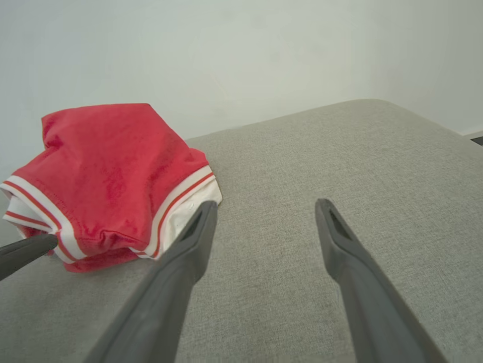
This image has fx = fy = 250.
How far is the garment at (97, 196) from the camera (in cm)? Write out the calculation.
Actual size ≈ 15.4 cm
Edge pixels: (58, 241), (165, 122)
Apparent size = √((165 - 58)² + (241 - 122)²) = 160 px
Depth = focal length · actual size / apparent size = 250 · 15.4 / 160 = 24.1 cm
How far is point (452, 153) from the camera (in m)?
0.312
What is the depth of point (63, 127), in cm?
23.4
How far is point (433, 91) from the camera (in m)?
0.746
